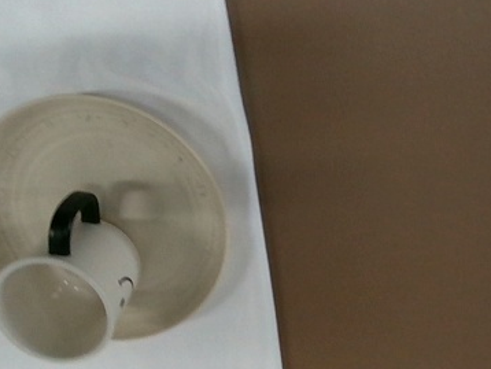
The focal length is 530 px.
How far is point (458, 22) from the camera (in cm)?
40.3
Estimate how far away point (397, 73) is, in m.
0.418
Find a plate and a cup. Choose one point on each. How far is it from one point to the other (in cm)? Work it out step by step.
Plate: pixel (58, 146), depth ≈ 44.1 cm
Cup: pixel (61, 299), depth ≈ 48.4 cm
Difference in the image plane ≈ 13.7 cm
Depth difference = 48.4 - 44.1 = 4.3 cm
Straight-line distance = sqrt(difference in the image plane^2 + depth difference^2) = sqrt(13.7^2 + 4.3^2) = 14.4 cm
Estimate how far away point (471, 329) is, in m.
0.502
